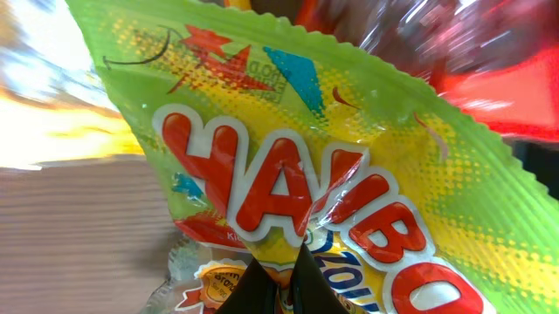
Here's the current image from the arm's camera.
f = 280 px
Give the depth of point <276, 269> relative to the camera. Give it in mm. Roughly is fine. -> ~72 millimetres.
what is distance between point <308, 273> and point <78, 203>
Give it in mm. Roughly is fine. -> ~128 millimetres.
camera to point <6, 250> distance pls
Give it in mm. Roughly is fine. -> ~142 millimetres.
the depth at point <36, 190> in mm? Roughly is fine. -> ~137 millimetres.
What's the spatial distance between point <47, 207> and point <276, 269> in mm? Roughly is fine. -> ~132 millimetres.
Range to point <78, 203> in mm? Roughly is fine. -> ~139 millimetres.
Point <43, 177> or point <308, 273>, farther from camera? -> Point <43, 177>.
